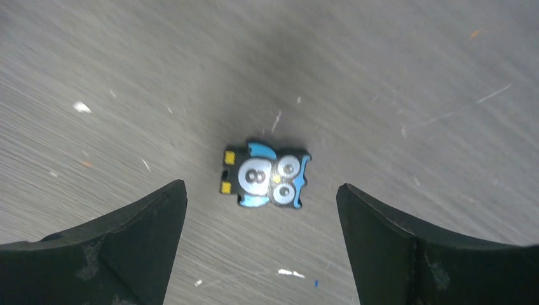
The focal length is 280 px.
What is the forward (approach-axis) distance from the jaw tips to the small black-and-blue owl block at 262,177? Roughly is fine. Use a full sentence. The fingertips would come level with the small black-and-blue owl block at 262,177 after a forward move of 2 in.
